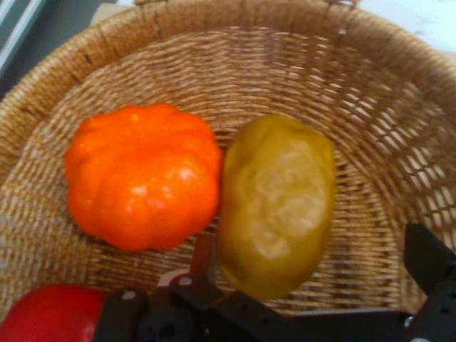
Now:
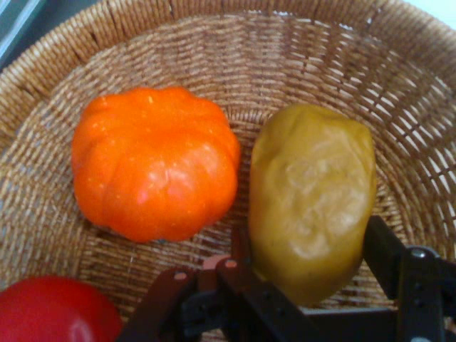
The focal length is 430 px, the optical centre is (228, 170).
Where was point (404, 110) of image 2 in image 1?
[382, 112]
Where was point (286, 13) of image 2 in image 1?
[265, 28]
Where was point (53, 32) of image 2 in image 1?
[49, 57]
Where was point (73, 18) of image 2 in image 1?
[67, 43]
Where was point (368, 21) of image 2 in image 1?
[341, 33]
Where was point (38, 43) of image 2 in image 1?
[36, 67]
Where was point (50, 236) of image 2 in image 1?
[57, 246]
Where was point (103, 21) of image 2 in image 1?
[96, 44]
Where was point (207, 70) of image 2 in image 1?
[196, 81]
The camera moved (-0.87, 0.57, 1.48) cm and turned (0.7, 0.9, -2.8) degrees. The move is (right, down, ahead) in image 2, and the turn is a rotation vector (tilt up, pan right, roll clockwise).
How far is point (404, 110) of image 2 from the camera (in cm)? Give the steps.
Same point in image 1: (382, 112)
Lens distortion: small
With the camera's turn undone = (382, 112) rotated by (-0.7, -0.9, 2.8) degrees = (377, 125)
Parallax in x = 377 - 404 = -27 px
Pixels from centre = 377 - 228 = 149 px
Depth = (focal length × move right - pixels from centre × move ahead) / parallax = (430 × (-0.87) - 149 × 1.48) / (-27) = (-374.1 - 220.52) / (-27) = -594.62 / (-27) = 22.0 cm
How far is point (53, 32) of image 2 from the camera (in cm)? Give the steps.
Same point in image 1: (49, 57)
Lens distortion: small
With the camera's turn undone = (49, 57) rotated by (-0.7, -0.9, 2.8) degrees = (47, 53)
Parallax in y = 53 - 32 = 21 px
Pixels from centre = 53 - 170 = -117 px
Depth = (focal length × move down - pixels from centre × move ahead) / parallax = (430 × 0.57 - (-117) × 1.48) / 21 = (245.1 - (-173.16)) / 21 = 418.26 / 21 = 19.9 cm
